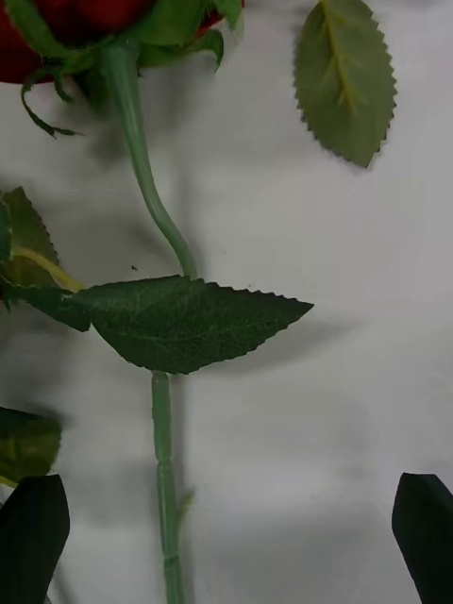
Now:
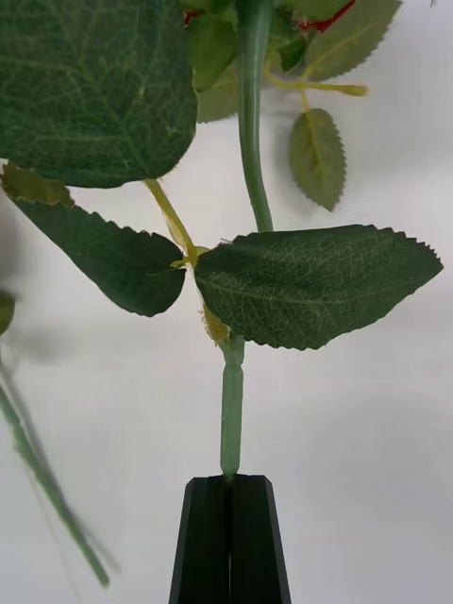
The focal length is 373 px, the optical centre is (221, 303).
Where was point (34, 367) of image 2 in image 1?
[85, 534]
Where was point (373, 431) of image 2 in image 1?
out of view
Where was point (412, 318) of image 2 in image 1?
out of view
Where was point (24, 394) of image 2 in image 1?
[68, 580]
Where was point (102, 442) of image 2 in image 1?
out of view
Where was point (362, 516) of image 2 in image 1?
out of view
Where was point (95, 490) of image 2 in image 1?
out of view
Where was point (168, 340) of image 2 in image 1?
[310, 490]
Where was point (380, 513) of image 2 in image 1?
out of view
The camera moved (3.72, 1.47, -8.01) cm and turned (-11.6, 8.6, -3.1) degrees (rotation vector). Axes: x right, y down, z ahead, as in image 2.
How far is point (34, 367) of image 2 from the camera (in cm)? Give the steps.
In image 1: (85, 534)
Lens distortion: small
With the camera's turn undone = (85, 534) rotated by (11.6, -8.6, 3.1) degrees = (24, 443)
Parallax in y = 443 − 367 = 76 px
Pixels from centre = 443 − 303 = 140 px
Depth = (focal length × move down − pixels from centre × move ahead) / parallax = (373 × 1.47 − 140 × (-8.01)) / 76 = (548.31 − (-1121.4)) / 76 = 1669.71 / 76 = 22.0 cm
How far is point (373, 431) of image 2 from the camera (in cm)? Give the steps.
In image 1: out of view, so can't triangulate
Depth ≈ 22.4 cm
